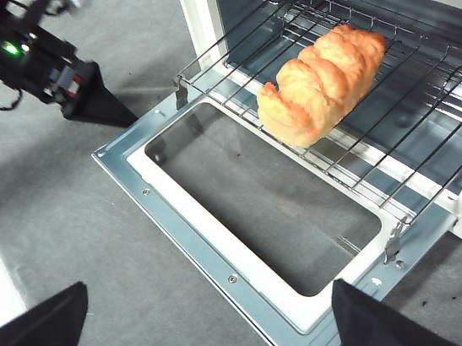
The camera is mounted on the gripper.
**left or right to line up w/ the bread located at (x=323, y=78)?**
Right, no doubt.

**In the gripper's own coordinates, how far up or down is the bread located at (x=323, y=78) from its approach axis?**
It's 56mm up.

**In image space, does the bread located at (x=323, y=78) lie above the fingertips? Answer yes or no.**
Yes.

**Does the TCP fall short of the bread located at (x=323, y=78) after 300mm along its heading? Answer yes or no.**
No

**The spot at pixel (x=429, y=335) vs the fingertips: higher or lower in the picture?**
In the picture, the spot at pixel (x=429, y=335) appears lower than the fingertips.

